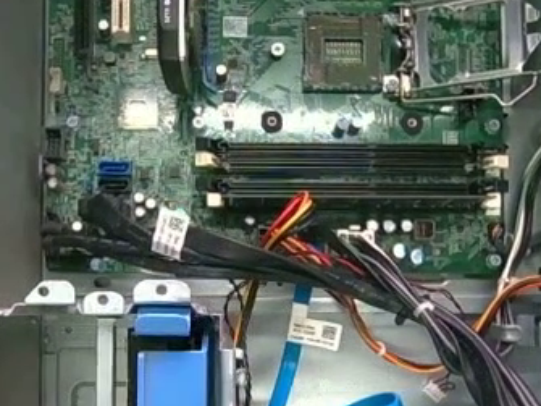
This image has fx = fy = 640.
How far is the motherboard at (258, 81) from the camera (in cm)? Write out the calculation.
Physical size ≈ 23.7 cm
Endpoints: (46, 75), (505, 90)
Apparent size = sqrt((505 - 46)^2 + (90 - 75)^2) = 459 px
Distance = focal length * physical size / apparent size = 640 * 23.7 / 459 = 33.0 cm
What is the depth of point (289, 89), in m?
0.34
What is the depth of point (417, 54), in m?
0.33
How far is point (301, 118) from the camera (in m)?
0.34
